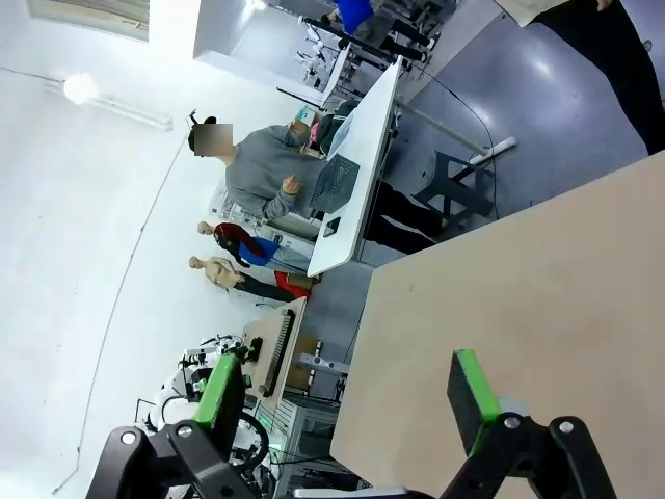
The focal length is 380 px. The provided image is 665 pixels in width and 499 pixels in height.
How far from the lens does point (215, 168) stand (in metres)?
4.947

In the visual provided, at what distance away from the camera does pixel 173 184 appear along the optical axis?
4688 mm

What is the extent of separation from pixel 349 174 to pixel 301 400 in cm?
129.2

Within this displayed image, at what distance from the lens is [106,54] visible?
12.138 feet

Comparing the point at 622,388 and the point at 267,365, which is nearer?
the point at 622,388

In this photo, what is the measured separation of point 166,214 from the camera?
4.596 metres

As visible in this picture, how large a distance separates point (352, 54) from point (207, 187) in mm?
2580

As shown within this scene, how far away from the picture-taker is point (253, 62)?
408.1 centimetres

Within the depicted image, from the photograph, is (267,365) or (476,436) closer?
(476,436)

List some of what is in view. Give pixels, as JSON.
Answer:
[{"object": "stool", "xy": [461, 182]}]

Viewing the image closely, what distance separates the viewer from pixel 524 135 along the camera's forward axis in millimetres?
2008

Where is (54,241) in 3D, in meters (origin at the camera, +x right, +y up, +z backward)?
(-3.616, 0.183, -3.913)

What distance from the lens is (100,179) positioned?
4.285 m

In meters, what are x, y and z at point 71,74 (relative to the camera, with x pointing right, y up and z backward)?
(-3.685, 2.539, -3.894)

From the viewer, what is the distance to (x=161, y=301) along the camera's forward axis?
4.397 m

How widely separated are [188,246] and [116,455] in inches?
194.67

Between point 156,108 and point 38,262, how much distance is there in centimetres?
265.0

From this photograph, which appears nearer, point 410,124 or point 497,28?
point 497,28
